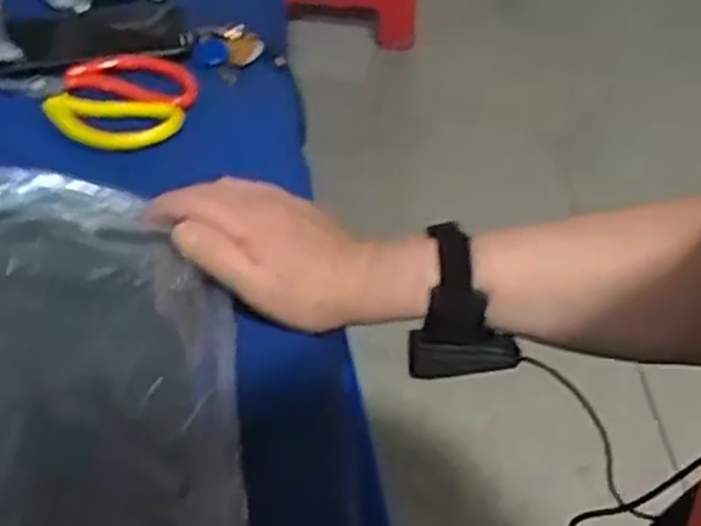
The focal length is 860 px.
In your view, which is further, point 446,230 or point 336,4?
point 336,4

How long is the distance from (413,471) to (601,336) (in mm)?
797

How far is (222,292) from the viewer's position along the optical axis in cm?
51.2

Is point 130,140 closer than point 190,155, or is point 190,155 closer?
point 130,140

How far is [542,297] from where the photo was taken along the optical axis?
514 millimetres

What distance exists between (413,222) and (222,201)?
0.937 meters

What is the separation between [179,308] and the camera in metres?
0.472

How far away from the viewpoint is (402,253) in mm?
525

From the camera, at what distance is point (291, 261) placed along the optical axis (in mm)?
513

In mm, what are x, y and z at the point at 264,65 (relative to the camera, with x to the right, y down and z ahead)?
(-74, -170, 731)

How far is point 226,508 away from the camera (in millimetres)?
397

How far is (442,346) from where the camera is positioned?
0.559 meters

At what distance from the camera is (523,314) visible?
0.520 m

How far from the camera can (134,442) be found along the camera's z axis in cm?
38.8

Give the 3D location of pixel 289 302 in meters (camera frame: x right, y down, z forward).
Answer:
(-0.037, 0.023, 0.516)

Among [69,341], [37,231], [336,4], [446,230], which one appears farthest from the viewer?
[336,4]

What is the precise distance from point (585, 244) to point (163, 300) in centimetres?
24.2

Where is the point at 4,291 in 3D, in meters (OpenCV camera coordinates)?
(-0.181, 0.015, 0.445)

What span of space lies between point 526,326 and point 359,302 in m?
0.101

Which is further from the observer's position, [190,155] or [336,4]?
[336,4]

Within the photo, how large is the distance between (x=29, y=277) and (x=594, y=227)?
1.042ft

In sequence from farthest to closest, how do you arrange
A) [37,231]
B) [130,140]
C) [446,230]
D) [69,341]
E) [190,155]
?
1. [190,155]
2. [130,140]
3. [446,230]
4. [37,231]
5. [69,341]
